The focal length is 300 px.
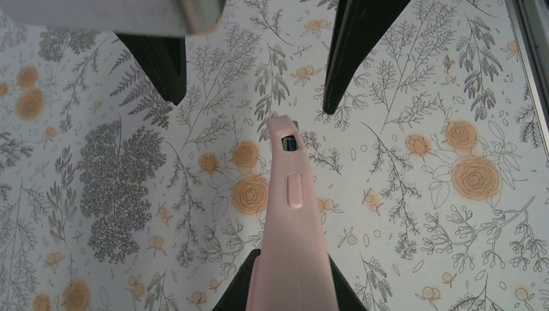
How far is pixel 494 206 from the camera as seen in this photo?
25.0cm

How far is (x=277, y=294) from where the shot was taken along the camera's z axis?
6.4 centimetres

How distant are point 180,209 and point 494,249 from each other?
0.28 metres

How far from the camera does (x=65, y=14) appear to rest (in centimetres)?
5.5

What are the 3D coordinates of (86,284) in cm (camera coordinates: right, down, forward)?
(-18.8, 13.0, 30.3)

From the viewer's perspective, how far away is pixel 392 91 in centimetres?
29.2

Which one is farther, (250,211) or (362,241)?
(250,211)

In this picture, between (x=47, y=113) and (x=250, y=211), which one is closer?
(x=250, y=211)

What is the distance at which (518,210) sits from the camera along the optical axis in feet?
0.81

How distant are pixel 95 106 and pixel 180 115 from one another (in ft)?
0.36

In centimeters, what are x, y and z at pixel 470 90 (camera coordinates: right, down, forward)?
(18.5, -6.1, 27.7)

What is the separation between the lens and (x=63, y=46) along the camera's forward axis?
389mm

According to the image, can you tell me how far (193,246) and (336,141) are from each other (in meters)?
0.17

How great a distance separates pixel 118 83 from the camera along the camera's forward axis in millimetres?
358

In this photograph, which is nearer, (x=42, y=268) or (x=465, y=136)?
(x=465, y=136)

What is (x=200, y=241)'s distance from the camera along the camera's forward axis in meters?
0.29

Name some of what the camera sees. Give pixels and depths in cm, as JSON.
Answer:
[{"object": "pale-pink phone case", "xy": [291, 256], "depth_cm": 7.2}]
